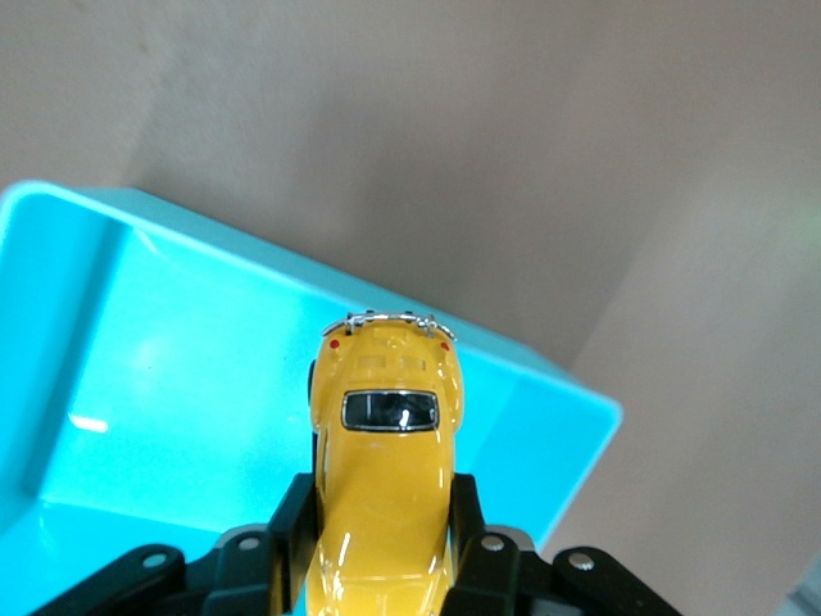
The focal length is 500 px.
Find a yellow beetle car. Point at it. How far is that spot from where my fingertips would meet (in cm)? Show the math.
Where the fingertips would meet: at (383, 501), depth ≈ 16.4 cm
Yellow beetle car: at (386, 394), depth ≈ 13.5 cm
Forward = object depth - fingertip depth = 13.5 - 16.4 = -2.9 cm
Right of the fingertips ≈ 0.3 cm
Down from the fingertips ≈ -4.0 cm
Distance = √(forward² + right² + down²) = √((-2.9)² + 0.3² + (-4.0)²) = 4.9 cm
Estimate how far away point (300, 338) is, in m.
0.334
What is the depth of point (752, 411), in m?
0.463
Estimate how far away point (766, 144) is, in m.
0.373
